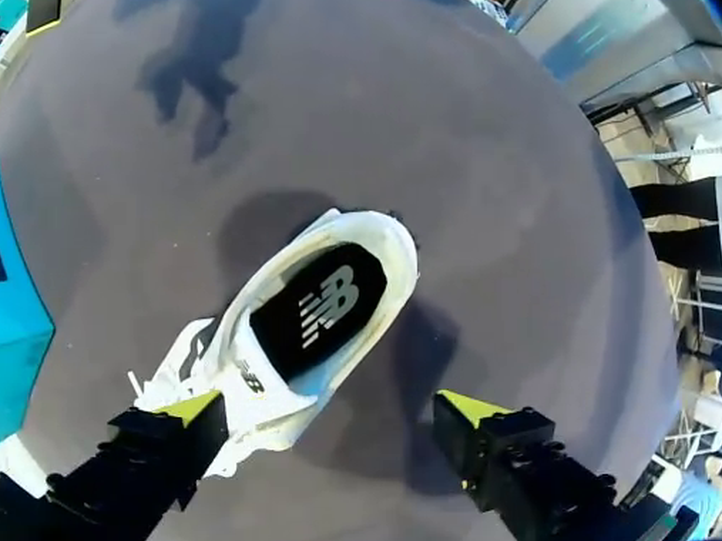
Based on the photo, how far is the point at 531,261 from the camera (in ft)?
0.870

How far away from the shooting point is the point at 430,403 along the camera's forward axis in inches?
10.11

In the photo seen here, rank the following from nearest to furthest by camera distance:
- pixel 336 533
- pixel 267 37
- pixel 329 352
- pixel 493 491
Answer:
pixel 493 491 < pixel 329 352 < pixel 267 37 < pixel 336 533

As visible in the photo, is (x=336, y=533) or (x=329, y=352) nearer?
(x=329, y=352)

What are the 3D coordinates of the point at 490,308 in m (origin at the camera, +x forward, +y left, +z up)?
(0.261, -0.121, -0.034)

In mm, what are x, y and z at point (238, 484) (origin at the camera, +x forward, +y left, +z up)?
(237, 123, -225)

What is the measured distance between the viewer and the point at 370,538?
256 millimetres

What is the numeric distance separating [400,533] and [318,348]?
0.285 metres

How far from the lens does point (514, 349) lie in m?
0.266

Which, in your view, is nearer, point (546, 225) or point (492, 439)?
point (492, 439)

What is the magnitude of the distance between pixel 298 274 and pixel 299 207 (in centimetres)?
6.2

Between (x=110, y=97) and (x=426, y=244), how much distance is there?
15.02 inches

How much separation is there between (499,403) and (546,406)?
0.076m

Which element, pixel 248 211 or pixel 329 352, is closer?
pixel 329 352

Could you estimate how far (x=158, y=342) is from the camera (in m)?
0.226

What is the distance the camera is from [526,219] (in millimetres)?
263

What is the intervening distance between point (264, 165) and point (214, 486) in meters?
0.330

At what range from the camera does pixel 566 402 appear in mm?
280

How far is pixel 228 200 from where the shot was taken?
232 millimetres

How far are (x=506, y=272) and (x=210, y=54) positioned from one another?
368 millimetres

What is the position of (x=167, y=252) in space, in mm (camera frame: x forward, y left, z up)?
(226, 170, 17)

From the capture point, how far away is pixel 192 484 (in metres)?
0.062

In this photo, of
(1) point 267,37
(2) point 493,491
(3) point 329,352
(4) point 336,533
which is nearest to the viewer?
(2) point 493,491
